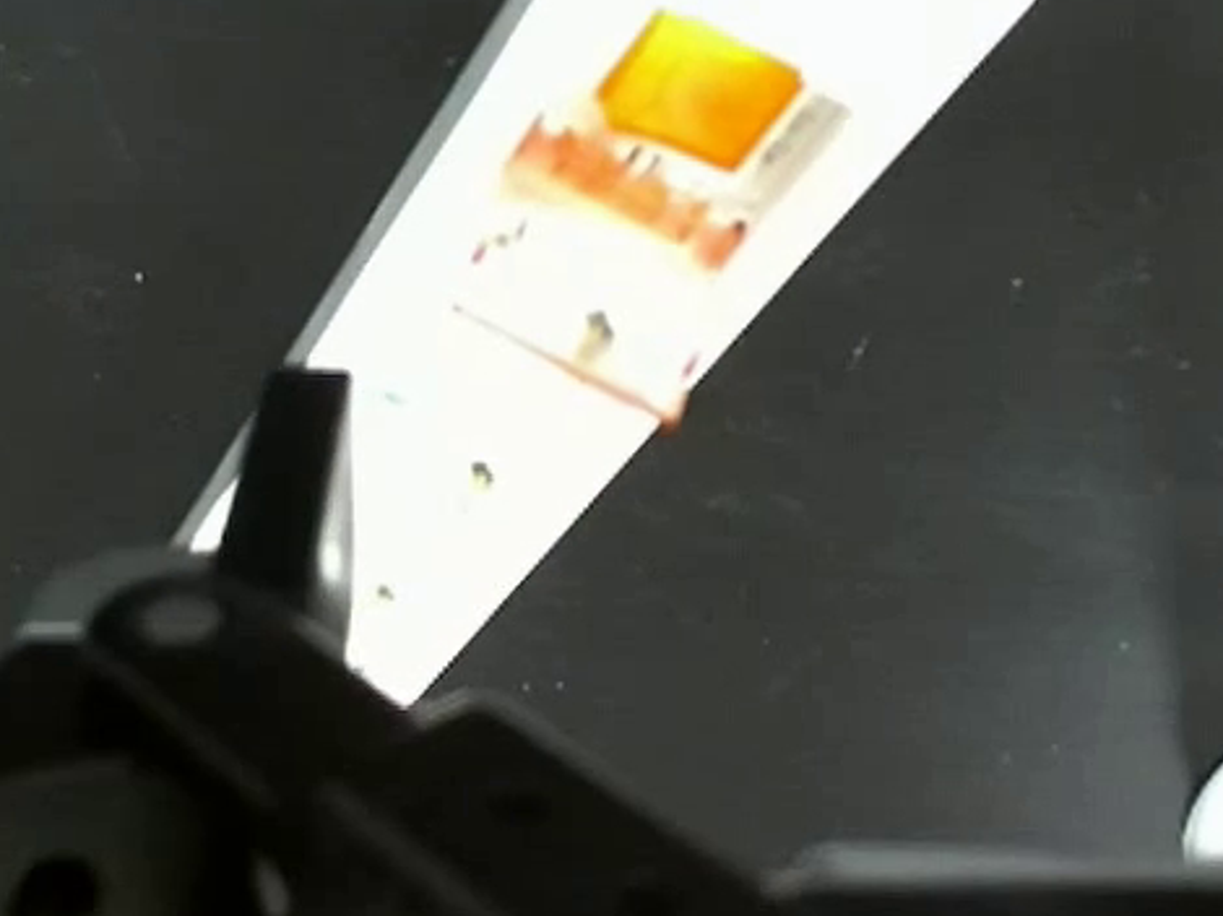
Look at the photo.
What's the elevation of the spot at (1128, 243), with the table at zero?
0 millimetres.
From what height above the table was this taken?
233 millimetres.
